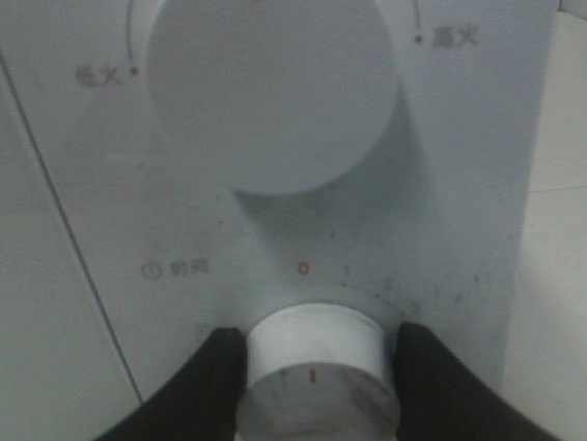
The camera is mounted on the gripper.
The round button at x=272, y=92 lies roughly 6.9 cm from the fingertips.
